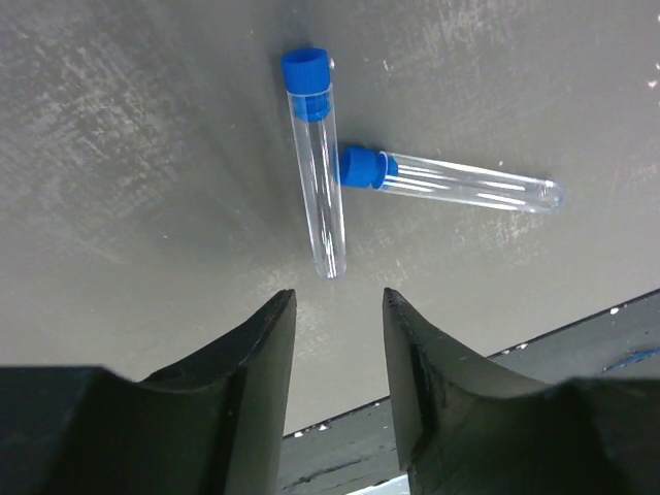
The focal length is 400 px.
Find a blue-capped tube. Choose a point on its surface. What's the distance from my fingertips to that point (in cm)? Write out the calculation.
Where the fingertips would meet: at (337, 300), depth ≈ 14.9 cm
Blue-capped tube: at (305, 67), depth ≈ 10.3 cm
Ahead = object depth − fingertip depth = 10.3 − 14.9 = -4.6 cm
Right of the fingertips ≈ -0.9 cm
Down from the fingertips ≈ -6.6 cm
Total distance = √(ahead² + right² + down²) = √((-4.6)² + (-0.9)² + (-6.6)²) = 8.1 cm
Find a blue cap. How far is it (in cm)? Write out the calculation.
Position in the image: (365, 167)
Edges: (339, 167), (397, 167)
Apparent span = 397 − 339 = 58 px
True span ≈ 1.9 cm
Depth = focal length × true span ÷ apparent span = 400 × 1.9 ÷ 58 = 13.1 cm
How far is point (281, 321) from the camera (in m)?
0.112
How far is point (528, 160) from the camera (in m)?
0.149
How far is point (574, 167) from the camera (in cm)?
15.4
